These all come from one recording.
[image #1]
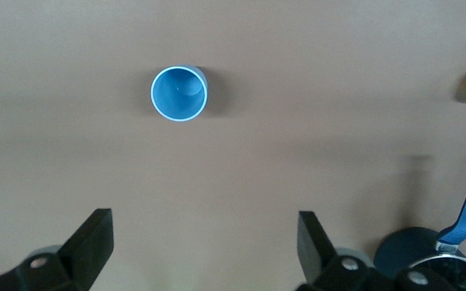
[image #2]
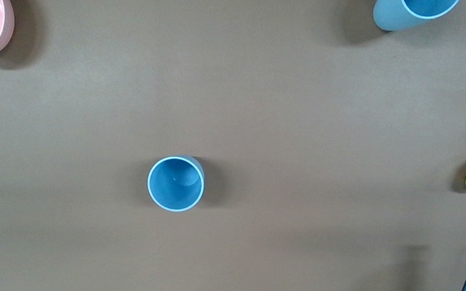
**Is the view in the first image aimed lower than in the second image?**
yes

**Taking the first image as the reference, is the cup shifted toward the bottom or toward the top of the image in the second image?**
toward the bottom

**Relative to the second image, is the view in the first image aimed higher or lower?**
lower

